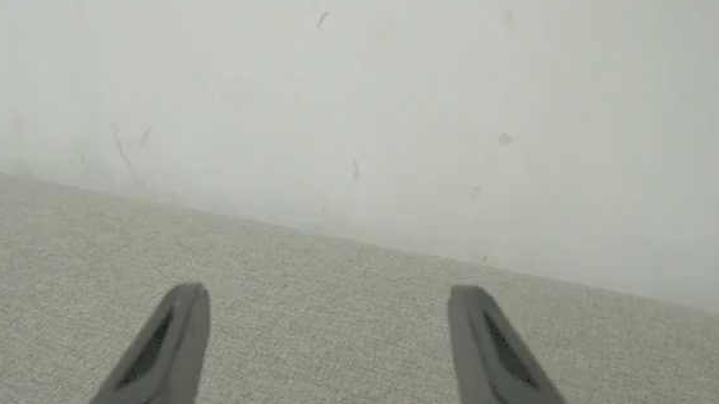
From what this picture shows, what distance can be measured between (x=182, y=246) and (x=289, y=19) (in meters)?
0.210

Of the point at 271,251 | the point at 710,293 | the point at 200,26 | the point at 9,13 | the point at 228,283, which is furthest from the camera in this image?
the point at 9,13

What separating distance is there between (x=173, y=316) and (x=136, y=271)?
0.301 metres

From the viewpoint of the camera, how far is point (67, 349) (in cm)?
30.5

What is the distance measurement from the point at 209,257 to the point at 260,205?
0.690ft

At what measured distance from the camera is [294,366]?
0.983 ft

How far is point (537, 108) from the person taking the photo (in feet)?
1.536

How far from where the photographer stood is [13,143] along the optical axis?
2.303ft

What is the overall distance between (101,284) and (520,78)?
0.316m

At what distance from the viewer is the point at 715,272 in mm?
475

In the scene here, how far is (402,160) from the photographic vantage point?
20.84 inches

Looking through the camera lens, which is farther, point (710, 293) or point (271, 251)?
point (710, 293)

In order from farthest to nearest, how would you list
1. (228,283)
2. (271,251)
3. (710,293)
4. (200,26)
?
1. (200,26)
2. (710,293)
3. (271,251)
4. (228,283)

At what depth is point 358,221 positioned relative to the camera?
0.573m

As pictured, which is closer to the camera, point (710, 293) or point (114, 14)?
point (710, 293)

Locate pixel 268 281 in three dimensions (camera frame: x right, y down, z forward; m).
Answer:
(-0.056, 0.048, 0.374)

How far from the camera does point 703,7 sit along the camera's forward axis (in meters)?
0.402

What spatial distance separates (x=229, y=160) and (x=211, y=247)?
0.644 feet

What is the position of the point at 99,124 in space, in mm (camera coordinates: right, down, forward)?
(-269, -79, 640)

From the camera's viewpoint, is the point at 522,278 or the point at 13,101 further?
the point at 13,101

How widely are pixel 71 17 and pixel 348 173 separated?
12.03 inches

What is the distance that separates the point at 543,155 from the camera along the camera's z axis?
19.05 inches

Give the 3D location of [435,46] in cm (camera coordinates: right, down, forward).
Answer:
(5.5, -11.5, 47.6)
